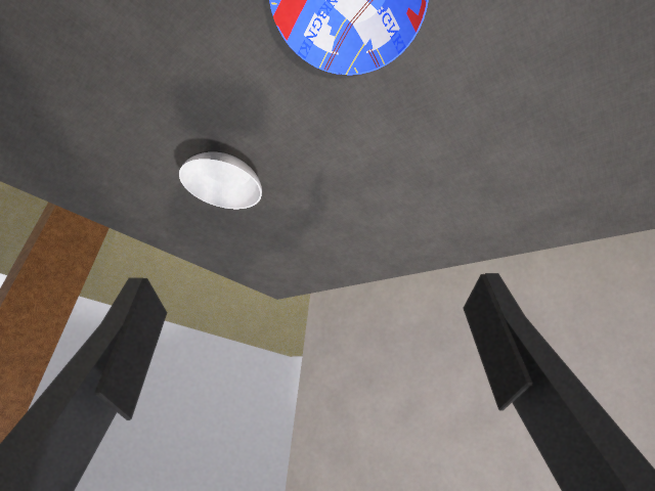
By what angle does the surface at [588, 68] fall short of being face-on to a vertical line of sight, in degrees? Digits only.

0

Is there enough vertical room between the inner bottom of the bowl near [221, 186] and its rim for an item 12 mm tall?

Yes

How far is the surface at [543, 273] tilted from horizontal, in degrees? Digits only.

90

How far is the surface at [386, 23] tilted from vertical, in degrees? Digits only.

44

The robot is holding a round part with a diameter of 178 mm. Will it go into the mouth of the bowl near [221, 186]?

No

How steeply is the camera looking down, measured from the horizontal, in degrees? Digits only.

27

